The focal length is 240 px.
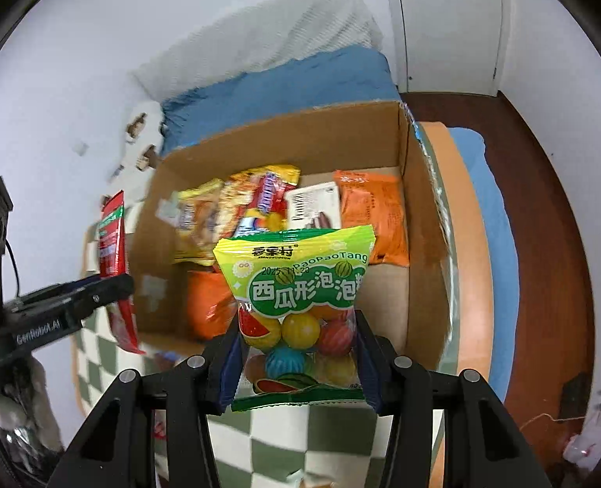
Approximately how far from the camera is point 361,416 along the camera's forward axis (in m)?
0.231

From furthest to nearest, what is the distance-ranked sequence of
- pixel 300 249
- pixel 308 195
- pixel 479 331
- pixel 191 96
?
pixel 191 96, pixel 308 195, pixel 479 331, pixel 300 249

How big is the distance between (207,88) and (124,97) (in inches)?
23.41

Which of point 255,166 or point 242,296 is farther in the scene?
point 255,166

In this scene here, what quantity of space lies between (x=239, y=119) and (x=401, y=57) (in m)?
1.139

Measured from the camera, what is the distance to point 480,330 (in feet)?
0.693

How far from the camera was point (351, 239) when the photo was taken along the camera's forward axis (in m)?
0.085

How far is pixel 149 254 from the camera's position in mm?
310

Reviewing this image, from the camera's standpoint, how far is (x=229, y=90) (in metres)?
1.206

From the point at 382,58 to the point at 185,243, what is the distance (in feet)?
4.828

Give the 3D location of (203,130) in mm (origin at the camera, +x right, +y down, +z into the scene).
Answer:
(-514, -612, 1116)

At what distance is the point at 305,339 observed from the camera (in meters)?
0.093

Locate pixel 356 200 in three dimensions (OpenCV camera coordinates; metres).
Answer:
(0.068, -0.054, 0.288)

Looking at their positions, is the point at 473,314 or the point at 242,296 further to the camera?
the point at 473,314

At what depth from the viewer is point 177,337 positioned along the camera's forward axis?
31.5 cm

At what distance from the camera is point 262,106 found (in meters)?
1.039

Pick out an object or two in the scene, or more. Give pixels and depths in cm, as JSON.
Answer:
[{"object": "cardboard box", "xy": [300, 143], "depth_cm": 26.9}]

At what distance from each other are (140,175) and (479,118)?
218.1cm
